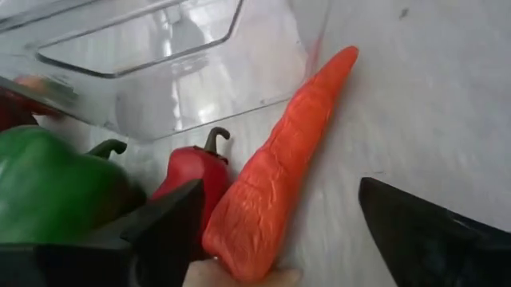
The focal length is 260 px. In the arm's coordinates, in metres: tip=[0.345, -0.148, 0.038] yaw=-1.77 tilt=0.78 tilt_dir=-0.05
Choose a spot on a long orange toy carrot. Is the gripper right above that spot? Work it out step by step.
Long orange toy carrot: pixel (279, 179)
Spot straight below the gripper: (283, 197)
Offset right in the picture ≈ -0.002 m
Offset up in the picture ≈ 0.009 m
Picture right, in the arm's axes = (cos(yaw), sin(yaw)) = (cos(-1.77), sin(-1.77)) = (-0.198, -0.980)
Picture up, in the arm's axes = (-sin(yaw), cos(yaw)) = (0.980, -0.198)
Move = offset right × picture right + offset up × picture up = -0.002 × (-0.198, -0.980) + 0.009 × (0.980, -0.198) = (0.009, 0.000) m
Target = tip + move = (0.345, -0.148) + (0.009, 0.000) = (0.354, -0.148) m
Distance to move = √(0.009² + 0.000²) = 0.009 m
Lined up (within 0.02 m)? 0.009 < 0.02, so yes
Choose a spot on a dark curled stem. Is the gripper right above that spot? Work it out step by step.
Dark curled stem: pixel (211, 142)
Spot straight below the gripper: (283, 197)
Offset right in the picture ≈ -0.043 m
Offset up in the picture ≈ 0.038 m
Picture right, in the arm's axes = (cos(yaw), sin(yaw)) = (cos(-1.77), sin(-1.77)) = (-0.198, -0.980)
Picture up, in the arm's axes = (-sin(yaw), cos(yaw)) = (0.980, -0.198)
Move = offset right × picture right + offset up × picture up = -0.043 × (-0.198, -0.980) + 0.038 × (0.980, -0.198) = (0.046, 0.035) m
Target = tip + move = (0.345, -0.148) + (0.046, 0.035) = (0.391, -0.113) m
Distance to move = √(0.046² + 0.035²) = 0.058 m
Lined up (within 0.02 m)? 0.058 ≥ 0.02, so no
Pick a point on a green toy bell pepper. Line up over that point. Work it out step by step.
Green toy bell pepper: pixel (48, 187)
Spot straight below the gripper: (283, 197)
Offset right in the picture ≈ -0.094 m
Offset up in the picture ≈ -0.001 m
Picture right, in the arm's axes = (cos(yaw), sin(yaw)) = (cos(-1.77), sin(-1.77)) = (-0.198, -0.980)
Picture up, in the arm's axes = (-sin(yaw), cos(yaw)) = (0.980, -0.198)
Move = offset right × picture right + offset up × picture up = -0.094 × (-0.198, -0.980) + (-0.001) × (0.980, -0.198) = (0.018, 0.092) m
Target = tip + move = (0.345, -0.148) + (0.018, 0.092) = (0.363, -0.056) m
Distance to move = √(0.018² + 0.092²) = 0.094 m
Lined up already (within 0.02 m)? 0.094 ≥ 0.02, so no
